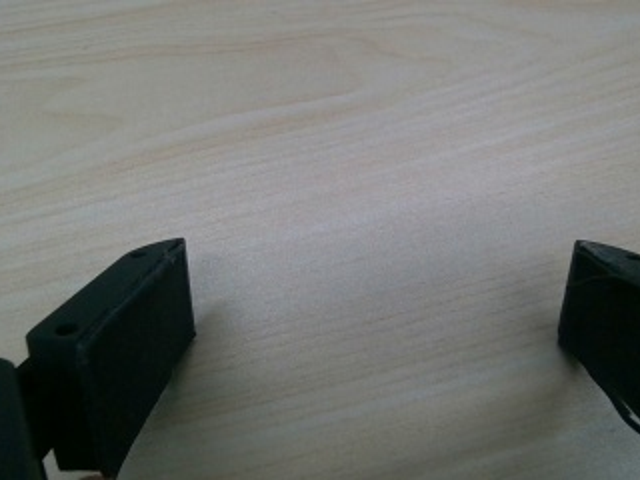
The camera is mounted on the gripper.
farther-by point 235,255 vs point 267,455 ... 2 cm
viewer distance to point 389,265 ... 11 cm
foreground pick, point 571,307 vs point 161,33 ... point 571,307
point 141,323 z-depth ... 7 cm
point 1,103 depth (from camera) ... 14 cm
